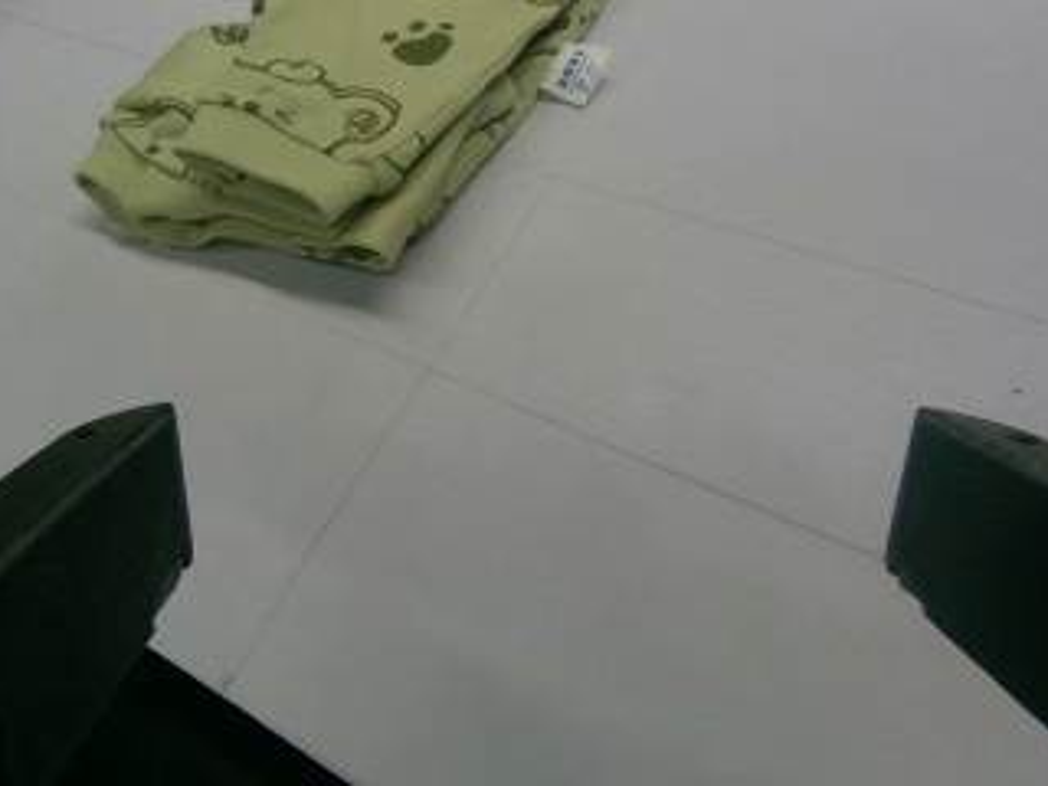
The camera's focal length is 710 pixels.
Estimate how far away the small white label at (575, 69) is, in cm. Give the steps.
Actual span ≈ 2.6 cm
Edge pixels: (561, 99), (589, 43)
Span in the image = √((589 − 561)² + (99 − 43)²) = 63 px
Depth = focal length × actual span / span in the image = 710 × 2.6 / 63 = 29.3 cm
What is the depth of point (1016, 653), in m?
0.075
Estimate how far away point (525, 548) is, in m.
0.194
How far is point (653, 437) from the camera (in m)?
0.206
